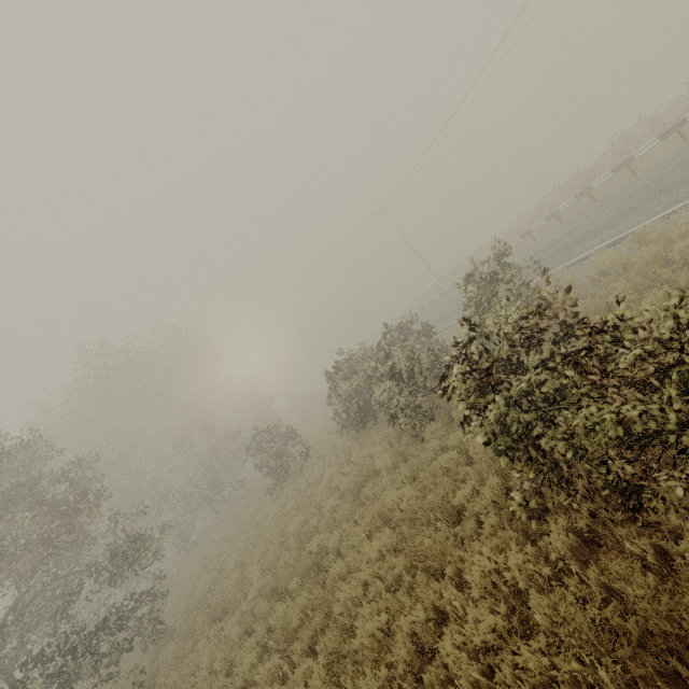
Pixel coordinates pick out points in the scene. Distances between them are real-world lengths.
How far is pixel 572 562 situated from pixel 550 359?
2.51m

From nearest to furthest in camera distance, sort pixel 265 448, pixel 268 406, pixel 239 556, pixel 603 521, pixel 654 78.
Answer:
pixel 603 521 < pixel 239 556 < pixel 265 448 < pixel 268 406 < pixel 654 78

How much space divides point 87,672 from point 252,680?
16.0 ft

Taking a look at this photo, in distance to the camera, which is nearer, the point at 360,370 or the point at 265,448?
the point at 360,370

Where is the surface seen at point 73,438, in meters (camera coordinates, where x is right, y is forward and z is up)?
(-20.02, 25.47, -6.96)

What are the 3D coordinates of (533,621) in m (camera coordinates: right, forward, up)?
(2.12, 3.87, -3.12)

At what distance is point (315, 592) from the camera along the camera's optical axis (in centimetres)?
761

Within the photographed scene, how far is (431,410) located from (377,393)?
1.92 m

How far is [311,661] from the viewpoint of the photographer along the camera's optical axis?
5.66 metres

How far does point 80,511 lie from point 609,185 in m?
28.7

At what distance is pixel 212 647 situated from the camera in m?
10.1

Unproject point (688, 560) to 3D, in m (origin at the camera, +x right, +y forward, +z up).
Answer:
(3.39, 3.40, -2.13)

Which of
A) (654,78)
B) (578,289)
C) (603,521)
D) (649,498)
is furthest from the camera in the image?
(654,78)

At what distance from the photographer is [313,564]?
9438mm

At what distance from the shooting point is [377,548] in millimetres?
6969

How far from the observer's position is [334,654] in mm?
6168

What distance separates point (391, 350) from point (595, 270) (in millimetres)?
6409

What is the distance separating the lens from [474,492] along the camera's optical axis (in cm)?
659

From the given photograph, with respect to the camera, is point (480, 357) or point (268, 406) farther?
point (268, 406)

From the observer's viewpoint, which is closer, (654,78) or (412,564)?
(412,564)

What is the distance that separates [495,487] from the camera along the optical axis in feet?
19.6

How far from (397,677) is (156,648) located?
13187mm
